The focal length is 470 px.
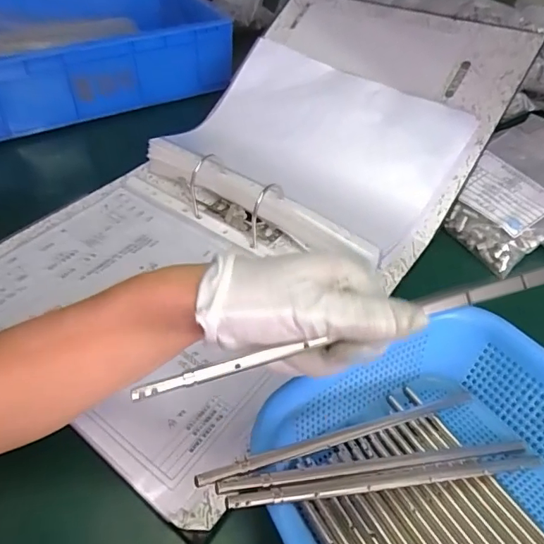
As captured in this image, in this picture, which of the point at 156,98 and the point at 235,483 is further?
the point at 156,98

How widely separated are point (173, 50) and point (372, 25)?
0.27m

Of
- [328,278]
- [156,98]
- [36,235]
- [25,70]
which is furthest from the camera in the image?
[156,98]

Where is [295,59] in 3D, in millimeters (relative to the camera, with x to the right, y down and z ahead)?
(30, -274, 585)

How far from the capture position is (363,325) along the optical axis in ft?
0.72

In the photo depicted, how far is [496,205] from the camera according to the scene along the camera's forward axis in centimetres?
48.7

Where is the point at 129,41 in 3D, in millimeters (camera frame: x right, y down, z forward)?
(-183, -296, 577)

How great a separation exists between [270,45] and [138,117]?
0.698ft

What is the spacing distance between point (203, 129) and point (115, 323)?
39.1cm

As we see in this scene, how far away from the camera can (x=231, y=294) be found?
0.23m

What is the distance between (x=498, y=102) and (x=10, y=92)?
573 mm

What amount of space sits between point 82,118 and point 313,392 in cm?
50.4

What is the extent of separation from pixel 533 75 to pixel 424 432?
1.682 ft

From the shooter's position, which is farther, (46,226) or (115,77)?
(115,77)

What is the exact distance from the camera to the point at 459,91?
0.54 m

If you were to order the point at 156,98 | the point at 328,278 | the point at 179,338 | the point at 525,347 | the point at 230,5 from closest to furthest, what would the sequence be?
the point at 328,278, the point at 179,338, the point at 525,347, the point at 156,98, the point at 230,5

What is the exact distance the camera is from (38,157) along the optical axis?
626 mm

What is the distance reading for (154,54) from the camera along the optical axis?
61.3 centimetres

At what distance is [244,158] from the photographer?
55.7 centimetres

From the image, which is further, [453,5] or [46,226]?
[453,5]

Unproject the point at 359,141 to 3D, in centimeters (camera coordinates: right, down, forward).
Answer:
(9.8, -14.7, 51.9)

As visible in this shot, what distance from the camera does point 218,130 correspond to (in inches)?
22.90

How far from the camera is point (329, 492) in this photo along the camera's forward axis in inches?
10.23
